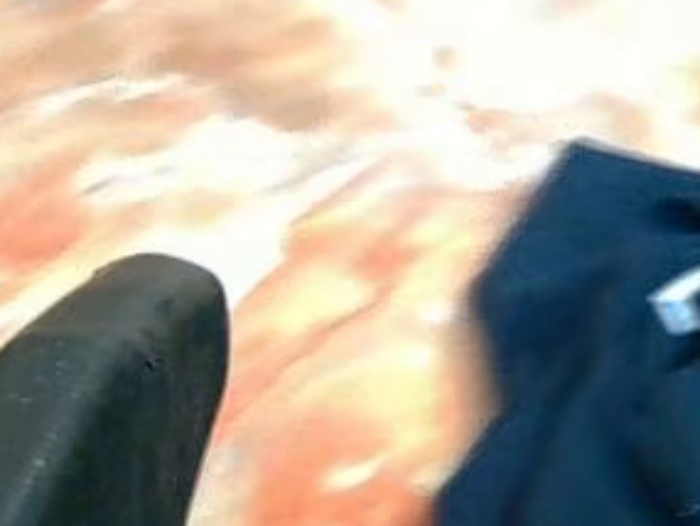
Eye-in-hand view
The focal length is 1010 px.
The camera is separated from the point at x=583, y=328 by 9.6in.
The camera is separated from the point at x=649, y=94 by 14.3in.
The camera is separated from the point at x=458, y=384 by 9.6in.
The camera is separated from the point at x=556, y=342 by 9.8in.
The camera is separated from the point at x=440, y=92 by 14.6in.
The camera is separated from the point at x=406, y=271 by 11.1in.
